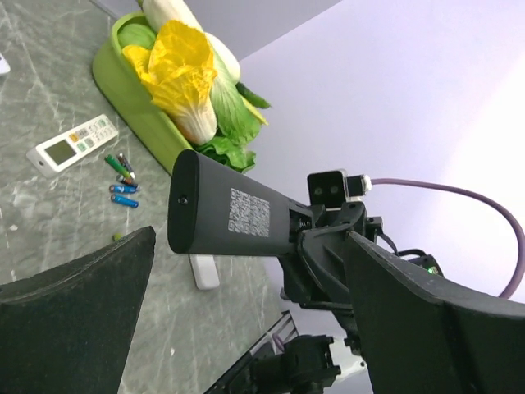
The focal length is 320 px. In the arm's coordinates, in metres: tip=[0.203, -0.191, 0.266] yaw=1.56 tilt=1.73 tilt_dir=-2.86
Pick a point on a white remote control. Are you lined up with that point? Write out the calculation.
White remote control: at (55, 155)
Going straight down, the gripper lands at: (248, 237)
Gap right in the image ≈ -0.067 m
Gap up in the image ≈ 0.214 m
Image right, in the arm's axes = (cos(yaw), sin(yaw)) = (cos(1.56), sin(1.56)) = (0.011, 1.000)
Image up, in the arm's axes = (-sin(yaw), cos(yaw)) = (-1.000, 0.011)
Move = gap right × image right + gap up × image up = -0.067 × (0.011, 1.000) + 0.214 × (-1.000, 0.011) = (-0.215, -0.065) m
Goal = tip + move = (0.203, -0.191) + (-0.215, -0.065) = (-0.012, -0.256) m
Distance to move = √((-0.215)² + (-0.065)²) = 0.225 m
Lined up (within 0.02 m)? 0.225 ≥ 0.02, so no
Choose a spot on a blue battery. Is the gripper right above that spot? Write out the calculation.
Blue battery: at (117, 199)
Going straight down, the gripper lands at: (248, 237)
Gap right in the image ≈ 0.024 m, after correcting for the viewing angle (in raw pixels, the point is left of the landing spot)
Gap up in the image ≈ 0.258 m
Image right, in the arm's axes = (cos(yaw), sin(yaw)) = (cos(1.56), sin(1.56)) = (0.011, 1.000)
Image up, in the arm's axes = (-sin(yaw), cos(yaw)) = (-1.000, 0.011)
Move = gap right × image right + gap up × image up = 0.024 × (0.011, 1.000) + 0.258 × (-1.000, 0.011) = (-0.258, 0.027) m
Goal = tip + move = (0.203, -0.191) + (-0.258, 0.027) = (-0.055, -0.164) m
Distance to move = √((-0.258)² + 0.027²) = 0.259 m
Lined up (within 0.02 m)? 0.259 ≥ 0.02, so no
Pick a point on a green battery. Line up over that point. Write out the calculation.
Green battery: at (110, 159)
Going straight down, the gripper lands at: (248, 237)
Gap right in the image ≈ -0.019 m
Gap up in the image ≈ 0.304 m
Image right, in the arm's axes = (cos(yaw), sin(yaw)) = (cos(1.56), sin(1.56)) = (0.011, 1.000)
Image up, in the arm's axes = (-sin(yaw), cos(yaw)) = (-1.000, 0.011)
Move = gap right × image right + gap up × image up = -0.019 × (0.011, 1.000) + 0.304 × (-1.000, 0.011) = (-0.304, -0.016) m
Goal = tip + move = (0.203, -0.191) + (-0.304, -0.016) = (-0.101, -0.207) m
Distance to move = √((-0.304)² + (-0.016)²) = 0.304 m
Lined up to begin with (within 0.02 m)? 0.304 ≥ 0.02, so no
